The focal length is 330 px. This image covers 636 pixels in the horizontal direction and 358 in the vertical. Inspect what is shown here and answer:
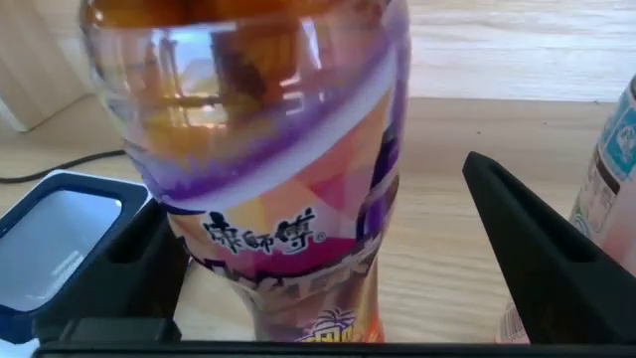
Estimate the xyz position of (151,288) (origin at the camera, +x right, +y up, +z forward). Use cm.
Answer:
(-3.8, -2.6, 7.6)

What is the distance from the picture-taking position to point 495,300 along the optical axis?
0.176 metres

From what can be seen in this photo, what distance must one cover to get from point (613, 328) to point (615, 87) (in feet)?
1.074

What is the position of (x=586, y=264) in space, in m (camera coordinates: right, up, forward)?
(0.062, -0.019, 0.074)

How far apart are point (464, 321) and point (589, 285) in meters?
0.115

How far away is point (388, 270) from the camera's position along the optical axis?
0.642ft

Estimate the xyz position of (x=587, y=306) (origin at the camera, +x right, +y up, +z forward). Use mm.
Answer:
(56, -26, 66)

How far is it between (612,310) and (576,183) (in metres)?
0.219

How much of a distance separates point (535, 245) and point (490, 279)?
119 millimetres

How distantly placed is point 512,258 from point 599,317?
0.029 metres

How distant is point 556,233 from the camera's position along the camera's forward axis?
0.083m

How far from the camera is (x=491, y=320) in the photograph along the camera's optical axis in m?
0.168

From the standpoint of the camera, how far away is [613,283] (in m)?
0.069

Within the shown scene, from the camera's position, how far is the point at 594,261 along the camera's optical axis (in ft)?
0.245

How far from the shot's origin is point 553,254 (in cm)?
7.7

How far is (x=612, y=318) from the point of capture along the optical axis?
0.062 m

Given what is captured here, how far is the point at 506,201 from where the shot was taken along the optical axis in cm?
9.6
